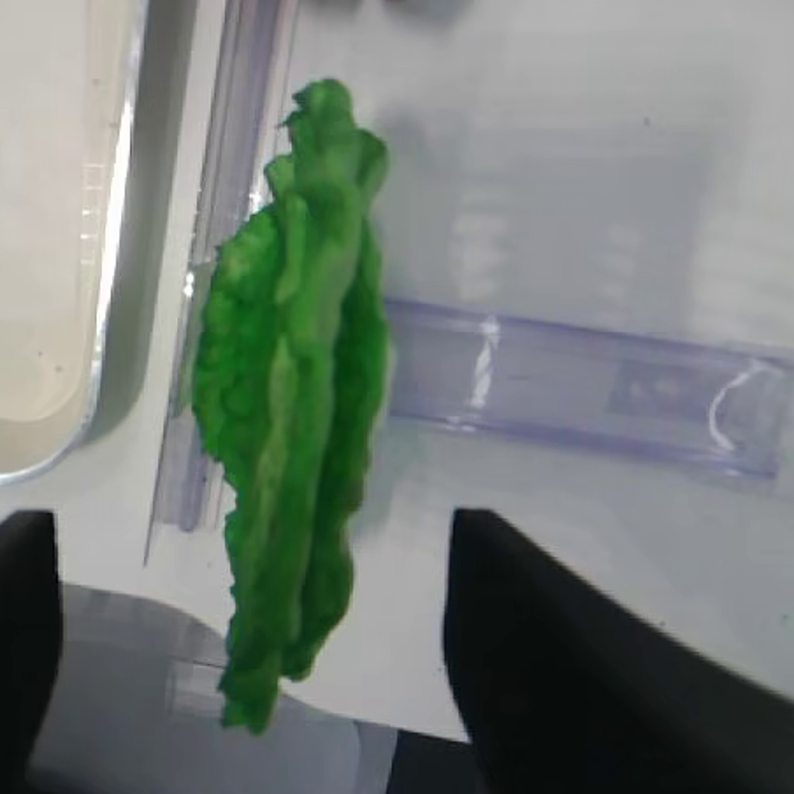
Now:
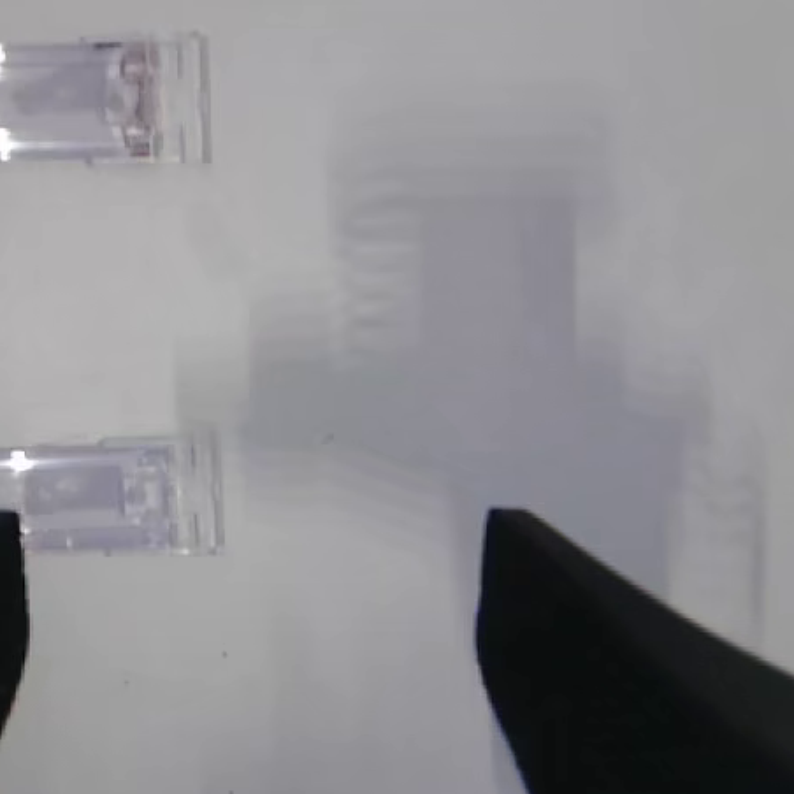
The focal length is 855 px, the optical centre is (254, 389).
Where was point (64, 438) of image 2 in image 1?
[684, 333]
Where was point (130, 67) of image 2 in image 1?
out of view
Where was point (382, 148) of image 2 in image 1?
out of view
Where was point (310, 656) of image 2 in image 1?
out of view
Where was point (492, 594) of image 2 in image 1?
on the gripper
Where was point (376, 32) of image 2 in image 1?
out of view
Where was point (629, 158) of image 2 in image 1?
out of view
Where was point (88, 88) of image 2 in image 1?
out of view
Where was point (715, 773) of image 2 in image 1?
on the gripper
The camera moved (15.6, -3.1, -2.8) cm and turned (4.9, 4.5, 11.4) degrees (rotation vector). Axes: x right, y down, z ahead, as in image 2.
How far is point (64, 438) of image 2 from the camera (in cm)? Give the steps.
In image 1: (684, 333)
Lens distortion: small
With the camera's turn undone = (684, 333) rotated by (-4.9, -4.5, -11.4) degrees = (590, 332)
Parallax in x = 590 - 64 = 526 px
Pixels from centre = 590 - 254 = 336 px
Depth = (focal length · move right - pixels from centre · move ahead) / parallax = (855 · 15.6 - 336 · (-2.8)) / 526 = (13338 - (-940.8)) / 526 = 14278.8 / 526 = 27.1 cm
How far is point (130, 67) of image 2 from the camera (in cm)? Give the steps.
In image 1: out of view, so can't triangulate
Depth ≈ 25.9 cm
